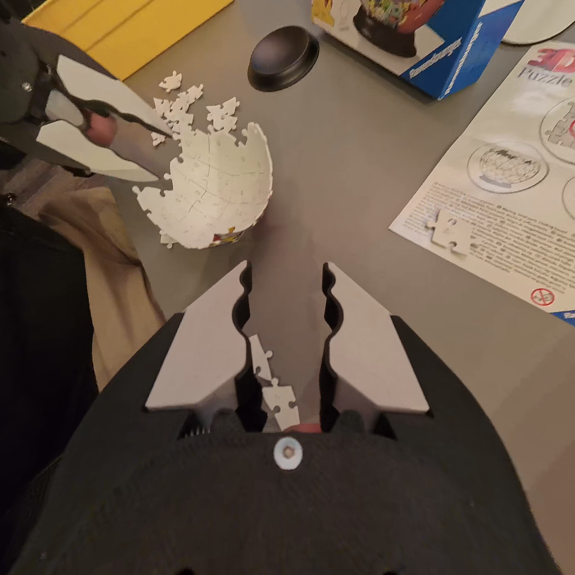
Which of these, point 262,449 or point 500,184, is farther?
point 500,184

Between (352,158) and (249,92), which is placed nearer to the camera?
(352,158)

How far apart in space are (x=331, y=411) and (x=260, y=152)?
22.2cm

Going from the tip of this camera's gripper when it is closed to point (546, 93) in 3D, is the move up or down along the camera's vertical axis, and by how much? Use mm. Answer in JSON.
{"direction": "up", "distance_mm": 141}

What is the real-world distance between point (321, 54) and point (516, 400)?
379 millimetres

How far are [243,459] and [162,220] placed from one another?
0.760ft

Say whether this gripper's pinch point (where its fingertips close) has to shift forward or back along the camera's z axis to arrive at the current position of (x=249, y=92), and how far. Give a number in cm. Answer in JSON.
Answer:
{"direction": "forward", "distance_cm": 14.5}

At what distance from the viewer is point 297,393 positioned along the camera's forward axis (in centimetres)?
19.3

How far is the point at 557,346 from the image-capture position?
0.15m

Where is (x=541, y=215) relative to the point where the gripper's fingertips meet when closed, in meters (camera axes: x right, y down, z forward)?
(0.182, -0.037, 0.020)

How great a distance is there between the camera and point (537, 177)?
180 mm

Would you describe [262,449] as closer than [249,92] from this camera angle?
Yes

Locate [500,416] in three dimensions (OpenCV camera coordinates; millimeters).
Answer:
(136, 82, 154)

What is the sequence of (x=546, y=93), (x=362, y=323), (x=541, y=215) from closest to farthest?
(x=362, y=323) → (x=541, y=215) → (x=546, y=93)

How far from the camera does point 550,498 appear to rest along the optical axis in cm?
13.8

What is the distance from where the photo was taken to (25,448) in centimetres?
18.4

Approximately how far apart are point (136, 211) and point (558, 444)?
1.408 ft

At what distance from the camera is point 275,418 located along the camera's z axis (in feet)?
0.64

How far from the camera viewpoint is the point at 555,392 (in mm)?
149

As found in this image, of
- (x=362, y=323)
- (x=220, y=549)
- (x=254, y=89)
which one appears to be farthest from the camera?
(x=254, y=89)

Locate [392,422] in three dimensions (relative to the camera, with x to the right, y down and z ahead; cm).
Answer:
(2.6, 3.3, 5.9)

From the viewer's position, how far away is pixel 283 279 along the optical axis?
0.22m

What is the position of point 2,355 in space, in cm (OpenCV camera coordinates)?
(-22.7, 5.4, 19.2)

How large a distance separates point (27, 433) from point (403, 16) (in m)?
0.45

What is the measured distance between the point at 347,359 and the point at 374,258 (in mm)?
146

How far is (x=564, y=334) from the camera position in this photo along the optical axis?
154mm

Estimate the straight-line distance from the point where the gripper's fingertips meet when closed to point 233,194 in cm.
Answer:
13.8
